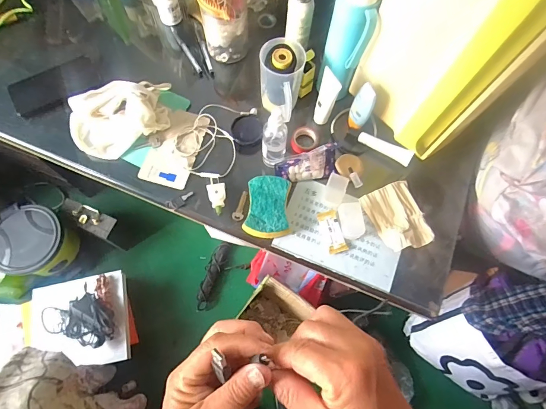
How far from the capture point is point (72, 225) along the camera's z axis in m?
1.260

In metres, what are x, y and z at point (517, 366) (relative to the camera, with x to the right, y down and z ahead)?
(0.694, 0.459, 0.971)

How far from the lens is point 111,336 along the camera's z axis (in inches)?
43.10

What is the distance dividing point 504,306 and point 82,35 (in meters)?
1.369

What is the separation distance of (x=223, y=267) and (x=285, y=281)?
25.4 cm

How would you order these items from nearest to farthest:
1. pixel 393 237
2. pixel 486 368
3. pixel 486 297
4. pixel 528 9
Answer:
pixel 528 9, pixel 393 237, pixel 486 297, pixel 486 368

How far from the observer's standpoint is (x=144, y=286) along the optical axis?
134.9 centimetres

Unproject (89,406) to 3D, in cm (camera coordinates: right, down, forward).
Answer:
(-44.1, 48.7, 82.3)

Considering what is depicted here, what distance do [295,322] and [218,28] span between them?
1.015 meters

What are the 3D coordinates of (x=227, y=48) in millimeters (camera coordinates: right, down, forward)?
(-93, -314, 691)

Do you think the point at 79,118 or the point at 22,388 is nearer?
the point at 79,118

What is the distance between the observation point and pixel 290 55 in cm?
57.1

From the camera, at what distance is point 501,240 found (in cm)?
64.2

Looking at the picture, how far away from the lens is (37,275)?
120.2 centimetres

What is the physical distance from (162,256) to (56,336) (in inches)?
16.97

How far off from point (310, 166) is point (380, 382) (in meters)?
0.412

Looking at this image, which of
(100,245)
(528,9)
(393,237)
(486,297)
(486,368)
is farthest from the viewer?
(100,245)

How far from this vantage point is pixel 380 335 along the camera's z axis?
1.278m

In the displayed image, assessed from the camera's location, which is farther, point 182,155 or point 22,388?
point 22,388

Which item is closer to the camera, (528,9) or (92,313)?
(528,9)

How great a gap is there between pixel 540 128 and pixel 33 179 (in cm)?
168.0

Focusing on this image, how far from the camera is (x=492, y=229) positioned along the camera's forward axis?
64.0 cm

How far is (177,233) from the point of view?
138.2 centimetres
